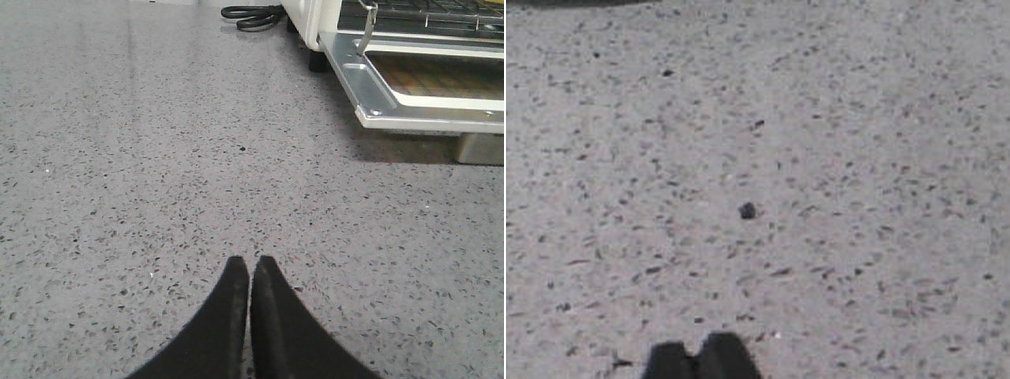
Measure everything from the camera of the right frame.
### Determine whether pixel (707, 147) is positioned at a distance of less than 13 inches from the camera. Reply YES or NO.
YES

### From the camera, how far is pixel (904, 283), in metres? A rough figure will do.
0.18 metres

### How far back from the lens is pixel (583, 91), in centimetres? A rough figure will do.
25 centimetres

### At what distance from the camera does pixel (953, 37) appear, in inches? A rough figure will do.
10 inches

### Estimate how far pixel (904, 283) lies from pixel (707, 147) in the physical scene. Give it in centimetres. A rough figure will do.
7 centimetres

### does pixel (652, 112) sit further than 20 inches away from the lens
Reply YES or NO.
NO

